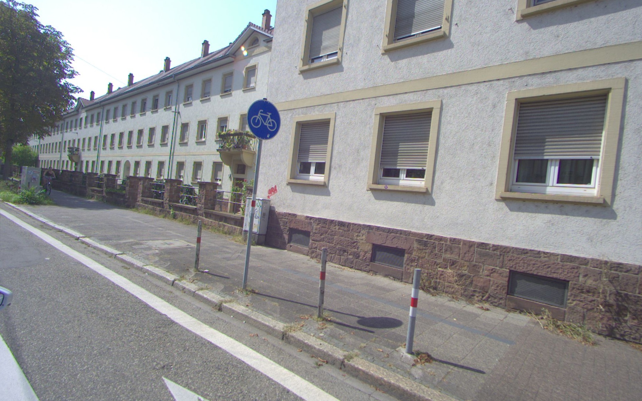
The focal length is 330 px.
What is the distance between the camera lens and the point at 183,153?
26128 millimetres

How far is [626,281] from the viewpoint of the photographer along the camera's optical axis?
459cm

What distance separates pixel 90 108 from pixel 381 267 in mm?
49796

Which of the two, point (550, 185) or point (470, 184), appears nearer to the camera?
point (550, 185)

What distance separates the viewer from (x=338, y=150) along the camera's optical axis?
810 cm

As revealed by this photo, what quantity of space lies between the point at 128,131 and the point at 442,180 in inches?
1437

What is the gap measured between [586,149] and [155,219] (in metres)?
13.5

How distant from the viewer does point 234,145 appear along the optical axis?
19.8 m

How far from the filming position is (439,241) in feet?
20.7

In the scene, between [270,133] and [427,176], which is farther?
[427,176]

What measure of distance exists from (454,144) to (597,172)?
219cm

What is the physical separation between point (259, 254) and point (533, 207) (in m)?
5.86

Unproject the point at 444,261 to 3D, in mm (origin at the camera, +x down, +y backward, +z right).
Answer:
(941, -6181, 2281)

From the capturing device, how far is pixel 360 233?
24.5 feet

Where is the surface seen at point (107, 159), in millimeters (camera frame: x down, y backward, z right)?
(-5581, -38103, -24774)

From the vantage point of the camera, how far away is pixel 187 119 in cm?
2606

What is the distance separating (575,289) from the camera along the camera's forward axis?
16.1ft

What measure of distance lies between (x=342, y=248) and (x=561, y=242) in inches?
165

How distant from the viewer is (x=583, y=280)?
4.88 m

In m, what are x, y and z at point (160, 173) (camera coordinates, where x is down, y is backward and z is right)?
(-3.00, -28.97, -14.21)

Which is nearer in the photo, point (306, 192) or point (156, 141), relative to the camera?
point (306, 192)

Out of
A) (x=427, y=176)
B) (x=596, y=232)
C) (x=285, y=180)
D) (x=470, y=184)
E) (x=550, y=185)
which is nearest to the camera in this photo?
(x=596, y=232)

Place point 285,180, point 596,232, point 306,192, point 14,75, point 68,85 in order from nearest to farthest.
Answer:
point 596,232 → point 306,192 → point 285,180 → point 14,75 → point 68,85
